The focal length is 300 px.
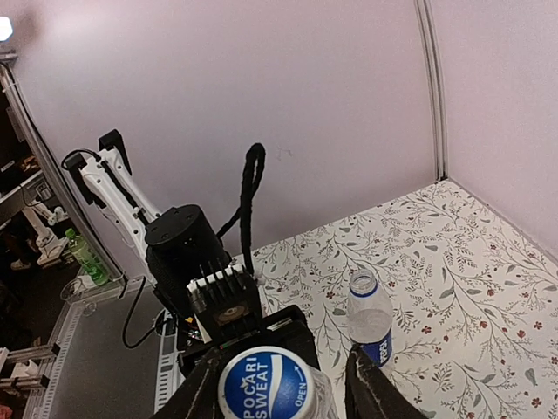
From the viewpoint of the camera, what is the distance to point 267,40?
1.925 ft

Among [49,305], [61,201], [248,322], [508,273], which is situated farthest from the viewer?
[49,305]

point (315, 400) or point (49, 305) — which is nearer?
point (315, 400)

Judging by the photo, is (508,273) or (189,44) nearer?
(508,273)

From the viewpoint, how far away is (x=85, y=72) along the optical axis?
1.736 feet

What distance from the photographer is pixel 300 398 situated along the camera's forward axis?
0.073 m

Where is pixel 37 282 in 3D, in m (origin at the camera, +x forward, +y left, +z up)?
(2.587, 2.817, -0.868)

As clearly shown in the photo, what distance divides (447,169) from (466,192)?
12.4cm

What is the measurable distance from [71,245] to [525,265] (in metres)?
1.193

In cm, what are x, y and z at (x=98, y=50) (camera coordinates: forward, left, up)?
(51.4, 40.4, 35.1)

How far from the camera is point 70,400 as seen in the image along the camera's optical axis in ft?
1.549

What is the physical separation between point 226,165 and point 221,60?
0.250 m

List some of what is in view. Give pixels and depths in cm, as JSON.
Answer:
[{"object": "blue-and-white cap", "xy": [264, 383], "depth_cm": 7.7}]

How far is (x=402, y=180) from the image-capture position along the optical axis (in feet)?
2.712

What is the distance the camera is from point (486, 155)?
60.5 cm

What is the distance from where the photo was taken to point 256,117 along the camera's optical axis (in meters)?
0.669

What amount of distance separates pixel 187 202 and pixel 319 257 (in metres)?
0.357

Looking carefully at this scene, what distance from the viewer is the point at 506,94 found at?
46.4cm
